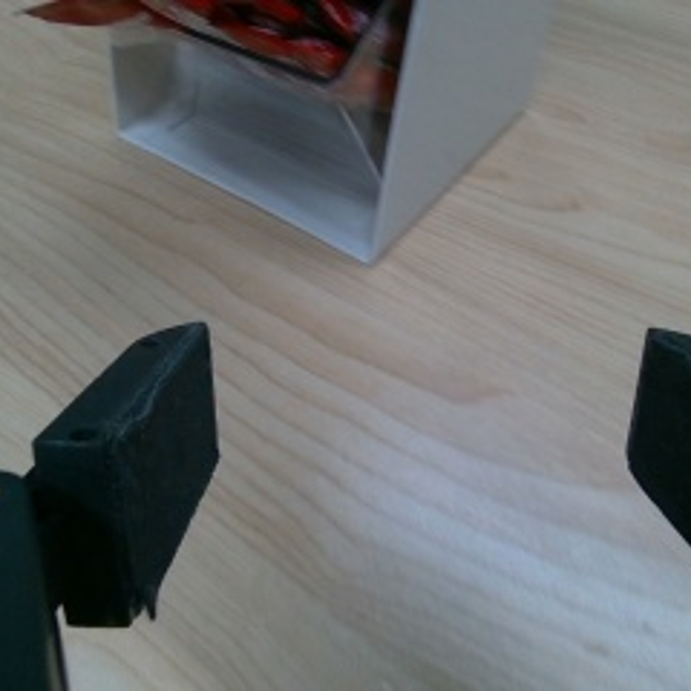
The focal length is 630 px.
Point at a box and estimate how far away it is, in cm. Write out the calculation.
Position in the image: (344, 165)
Edge pixels: (154, 152), (510, 120)
Size in pixels = sqrt((510 - 154)^2 + (152 - 120)^2) = 357 px
True size ≈ 15.2 cm
Distance from the camera = focal length * true size / size in pixels = 630 * 15.2 / 357 = 26.8 cm
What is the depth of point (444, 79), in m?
0.203
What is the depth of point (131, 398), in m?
0.076
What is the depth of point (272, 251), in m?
0.232
